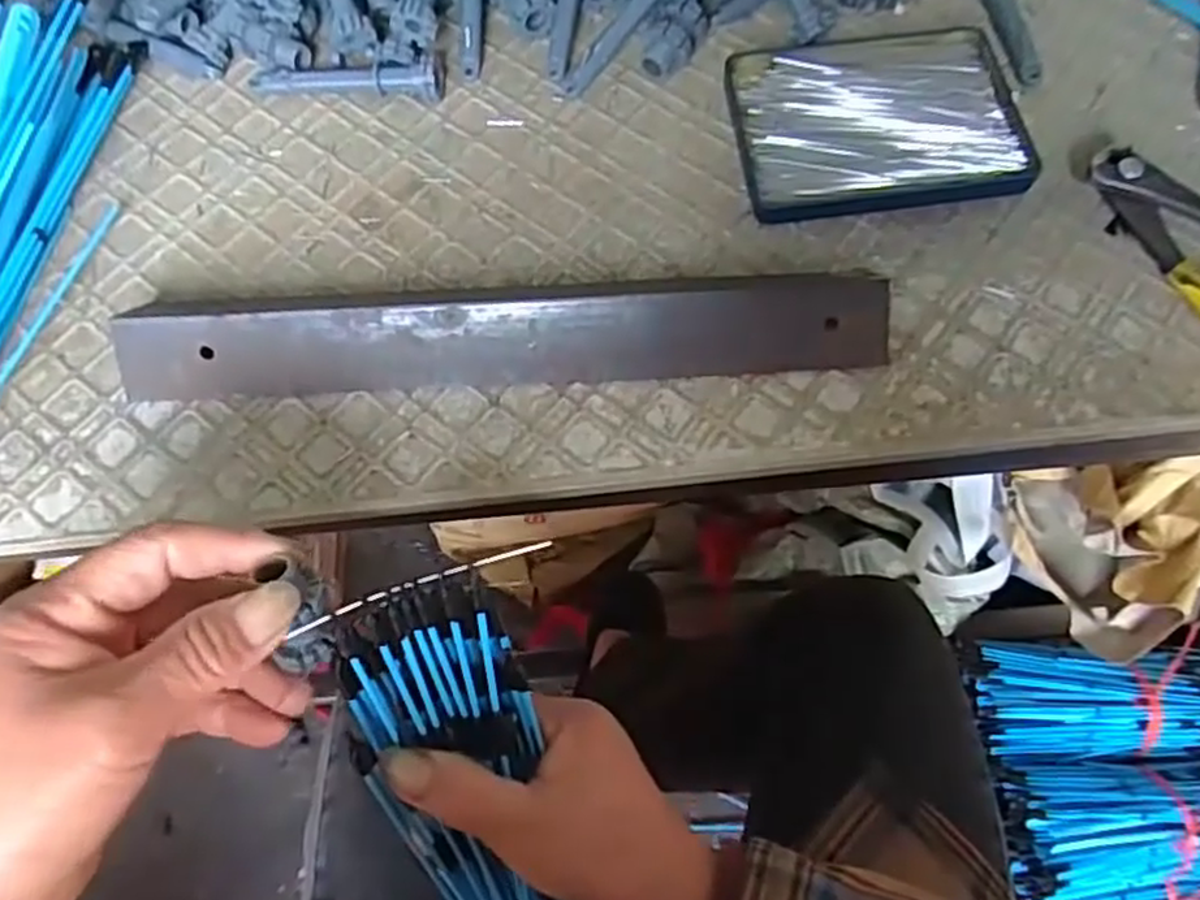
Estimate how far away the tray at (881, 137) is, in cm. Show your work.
Endpoints: (736, 141), (1015, 107)
Actual span ≈ 13.3 cm
Span in pixels = √((1015 − 736)² + (141 − 107)²) = 281 px
Focal length ≈ 850 px
Distance = focal length × actual span ÷ span in pixels = 850 × 13.3 ÷ 281 = 40.2 cm
